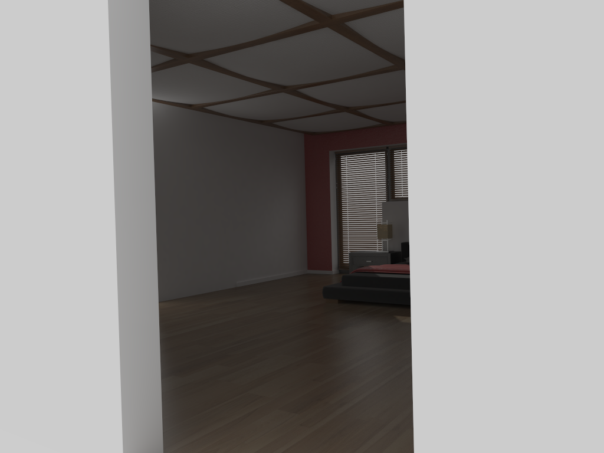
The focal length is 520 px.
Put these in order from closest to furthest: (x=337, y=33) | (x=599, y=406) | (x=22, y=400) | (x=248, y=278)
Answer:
1. (x=599, y=406)
2. (x=22, y=400)
3. (x=337, y=33)
4. (x=248, y=278)

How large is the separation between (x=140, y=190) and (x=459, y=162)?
1340 millimetres

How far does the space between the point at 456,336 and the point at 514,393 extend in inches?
7.0

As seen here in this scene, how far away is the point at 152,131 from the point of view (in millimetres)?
2179

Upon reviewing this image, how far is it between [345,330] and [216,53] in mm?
2584

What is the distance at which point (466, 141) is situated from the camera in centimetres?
127

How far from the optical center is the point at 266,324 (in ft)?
16.0

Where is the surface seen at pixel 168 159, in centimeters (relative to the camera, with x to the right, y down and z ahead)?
(-167, -84, 657)

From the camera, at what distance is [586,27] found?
1123mm

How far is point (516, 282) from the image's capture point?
122 cm

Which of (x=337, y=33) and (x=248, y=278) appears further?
(x=248, y=278)

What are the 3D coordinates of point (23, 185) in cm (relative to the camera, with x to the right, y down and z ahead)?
(-126, -19, 238)

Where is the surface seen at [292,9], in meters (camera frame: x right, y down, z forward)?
(-0.06, -1.44, 3.47)

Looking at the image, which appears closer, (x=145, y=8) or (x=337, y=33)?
(x=145, y=8)

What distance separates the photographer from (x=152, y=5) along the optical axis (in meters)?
3.24

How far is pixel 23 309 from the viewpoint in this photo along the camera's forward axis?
95.0 inches

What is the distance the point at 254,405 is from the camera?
9.16ft

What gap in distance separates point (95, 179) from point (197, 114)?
5113 mm

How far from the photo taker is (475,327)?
50.1 inches

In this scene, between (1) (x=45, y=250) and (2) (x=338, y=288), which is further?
(2) (x=338, y=288)

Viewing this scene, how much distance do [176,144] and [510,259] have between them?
594 cm

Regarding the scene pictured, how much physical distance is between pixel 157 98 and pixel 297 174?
351 centimetres

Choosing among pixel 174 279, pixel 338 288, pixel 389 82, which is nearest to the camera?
pixel 389 82
